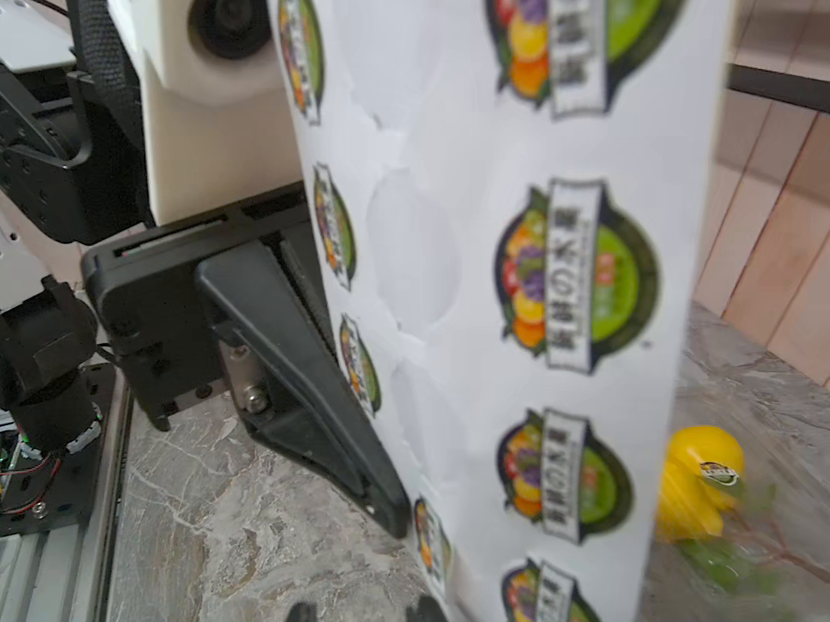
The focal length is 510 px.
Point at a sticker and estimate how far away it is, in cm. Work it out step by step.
Position in the image: (575, 266)
Edges: (520, 213), (622, 347)
Span in pixels = √((622 − 520)² + (347 − 213)²) = 168 px
Real span ≈ 1.9 cm
Distance = focal length × real span ÷ span in pixels = 510 × 1.9 ÷ 168 = 5.8 cm
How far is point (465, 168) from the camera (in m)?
0.065
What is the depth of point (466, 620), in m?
0.099
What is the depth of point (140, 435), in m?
0.495
